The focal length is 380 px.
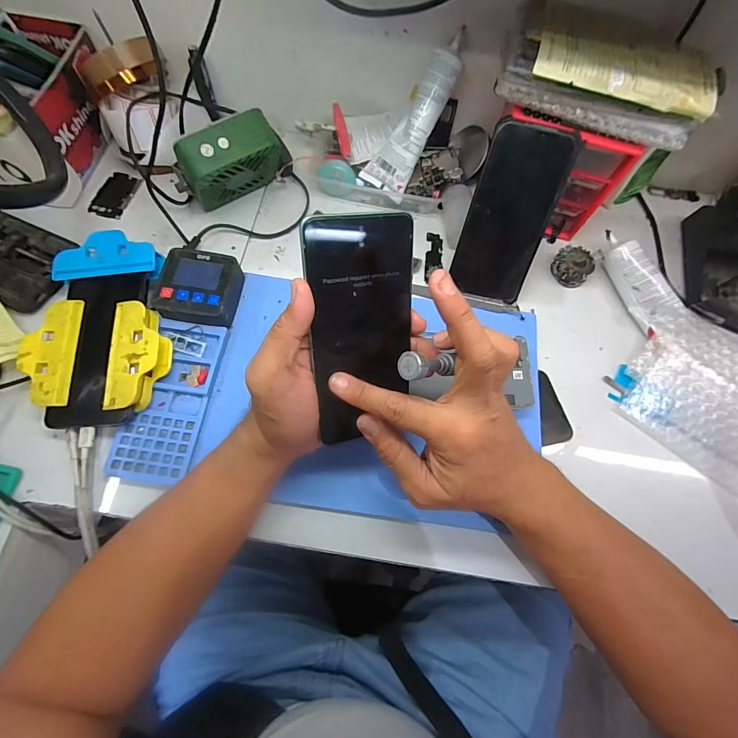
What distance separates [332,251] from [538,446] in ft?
0.835

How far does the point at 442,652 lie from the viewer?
45.3 centimetres

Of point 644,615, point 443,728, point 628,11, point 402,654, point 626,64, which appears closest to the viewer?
point 644,615

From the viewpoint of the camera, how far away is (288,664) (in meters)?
0.428

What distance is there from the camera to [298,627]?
0.453m

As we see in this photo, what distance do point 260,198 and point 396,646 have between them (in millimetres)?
555

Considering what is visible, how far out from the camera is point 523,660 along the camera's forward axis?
440 mm

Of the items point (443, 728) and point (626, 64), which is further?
point (443, 728)

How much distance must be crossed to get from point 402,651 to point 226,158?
0.567 metres

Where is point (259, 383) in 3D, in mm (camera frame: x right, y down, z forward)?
(-69, 9, 235)

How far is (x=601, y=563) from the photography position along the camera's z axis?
263 millimetres

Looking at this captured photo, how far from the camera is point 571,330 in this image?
40.8 centimetres

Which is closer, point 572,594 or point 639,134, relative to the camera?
point 572,594

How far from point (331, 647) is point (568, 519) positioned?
1.062 ft

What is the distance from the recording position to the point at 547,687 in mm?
444

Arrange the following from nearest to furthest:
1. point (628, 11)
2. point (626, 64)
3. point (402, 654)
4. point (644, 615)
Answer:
point (644, 615)
point (626, 64)
point (628, 11)
point (402, 654)

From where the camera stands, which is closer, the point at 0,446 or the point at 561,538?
the point at 561,538

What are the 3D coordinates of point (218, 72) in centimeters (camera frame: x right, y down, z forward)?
(-17.9, -35.1, 43.9)

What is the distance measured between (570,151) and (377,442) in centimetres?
31.8

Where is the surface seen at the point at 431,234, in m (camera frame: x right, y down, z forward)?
(0.073, -0.159, 0.444)

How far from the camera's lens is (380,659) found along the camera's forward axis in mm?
432

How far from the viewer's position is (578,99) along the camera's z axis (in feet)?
1.080

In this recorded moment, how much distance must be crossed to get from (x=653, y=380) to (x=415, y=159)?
1.094 ft
